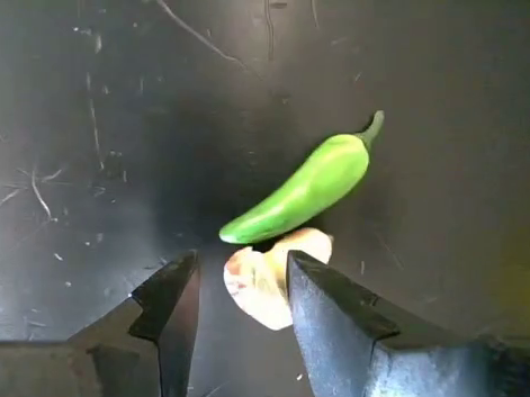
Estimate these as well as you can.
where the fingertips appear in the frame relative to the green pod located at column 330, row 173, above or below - Below
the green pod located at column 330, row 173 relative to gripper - Right by 2 cm; up by 3 cm; forward by 1 cm
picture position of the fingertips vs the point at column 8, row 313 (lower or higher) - Higher
